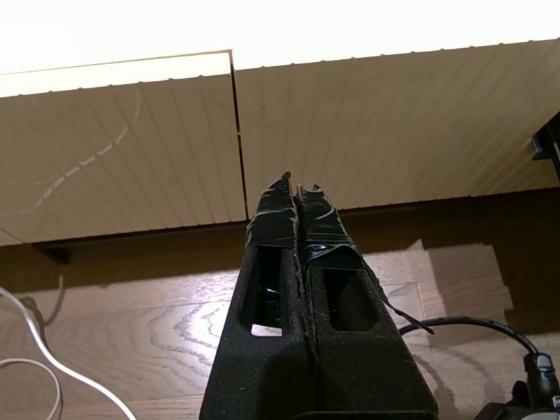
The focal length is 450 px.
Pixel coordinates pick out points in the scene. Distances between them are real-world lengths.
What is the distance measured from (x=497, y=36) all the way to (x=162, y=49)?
26.3 centimetres

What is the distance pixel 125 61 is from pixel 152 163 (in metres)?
0.13

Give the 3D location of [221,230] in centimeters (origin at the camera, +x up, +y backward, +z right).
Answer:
(-3.7, -80.2, -10.7)

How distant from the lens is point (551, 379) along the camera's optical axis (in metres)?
0.46

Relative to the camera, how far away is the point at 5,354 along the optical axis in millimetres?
718

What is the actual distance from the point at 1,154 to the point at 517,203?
0.80 meters

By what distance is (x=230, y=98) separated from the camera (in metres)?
0.38

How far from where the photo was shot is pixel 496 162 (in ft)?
1.87

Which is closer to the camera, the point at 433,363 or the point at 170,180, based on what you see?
the point at 170,180

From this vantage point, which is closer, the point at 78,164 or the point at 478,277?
the point at 78,164

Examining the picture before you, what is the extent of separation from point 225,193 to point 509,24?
0.33 metres

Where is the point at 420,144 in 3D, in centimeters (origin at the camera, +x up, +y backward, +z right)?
(7.0, -50.3, 14.9)

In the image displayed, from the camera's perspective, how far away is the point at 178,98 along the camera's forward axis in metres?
0.37

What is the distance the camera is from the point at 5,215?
0.54 m

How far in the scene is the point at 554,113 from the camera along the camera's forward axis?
0.48m

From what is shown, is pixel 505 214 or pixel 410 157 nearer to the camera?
pixel 410 157

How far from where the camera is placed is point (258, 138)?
0.45 m

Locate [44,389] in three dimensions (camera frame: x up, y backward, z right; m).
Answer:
(-0.290, -0.700, -0.380)

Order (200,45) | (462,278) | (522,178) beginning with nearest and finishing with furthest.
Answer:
(200,45) → (522,178) → (462,278)

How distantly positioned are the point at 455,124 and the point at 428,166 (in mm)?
91

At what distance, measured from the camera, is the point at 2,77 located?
0.35 meters

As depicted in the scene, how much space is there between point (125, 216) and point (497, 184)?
1.646ft

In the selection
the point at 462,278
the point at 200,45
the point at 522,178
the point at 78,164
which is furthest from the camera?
the point at 462,278
